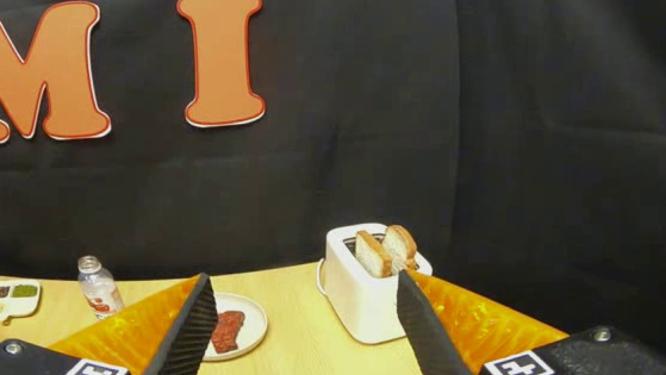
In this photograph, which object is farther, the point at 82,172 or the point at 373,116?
the point at 373,116

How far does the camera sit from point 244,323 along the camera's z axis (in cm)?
63.9

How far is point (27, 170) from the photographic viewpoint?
619 mm

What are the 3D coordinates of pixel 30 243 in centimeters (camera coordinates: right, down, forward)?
(-69.7, 20.0, 68.0)

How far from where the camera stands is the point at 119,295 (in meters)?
0.56

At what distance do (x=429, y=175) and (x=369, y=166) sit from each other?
0.17 m

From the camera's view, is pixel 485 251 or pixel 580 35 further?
pixel 485 251

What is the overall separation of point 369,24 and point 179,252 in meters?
0.71

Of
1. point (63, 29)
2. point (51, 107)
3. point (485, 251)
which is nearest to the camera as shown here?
point (63, 29)

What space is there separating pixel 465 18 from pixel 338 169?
0.50 meters

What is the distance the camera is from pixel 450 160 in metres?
0.93

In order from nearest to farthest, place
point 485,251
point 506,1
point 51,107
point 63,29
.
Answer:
1. point 63,29
2. point 51,107
3. point 506,1
4. point 485,251

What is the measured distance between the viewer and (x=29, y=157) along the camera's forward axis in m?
0.61

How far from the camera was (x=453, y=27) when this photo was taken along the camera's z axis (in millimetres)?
794

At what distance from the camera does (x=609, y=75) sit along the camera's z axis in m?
0.53

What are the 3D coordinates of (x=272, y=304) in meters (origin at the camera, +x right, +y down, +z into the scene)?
(-0.113, 0.267, 0.713)

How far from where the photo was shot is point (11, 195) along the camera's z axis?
0.62 meters

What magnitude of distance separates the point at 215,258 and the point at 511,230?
673 millimetres

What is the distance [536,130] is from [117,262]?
38.26 inches

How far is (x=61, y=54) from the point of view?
55.0 centimetres

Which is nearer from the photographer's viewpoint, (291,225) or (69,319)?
(69,319)

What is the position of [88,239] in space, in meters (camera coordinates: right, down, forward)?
(-0.538, 0.164, 0.722)

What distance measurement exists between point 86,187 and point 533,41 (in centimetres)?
99.2
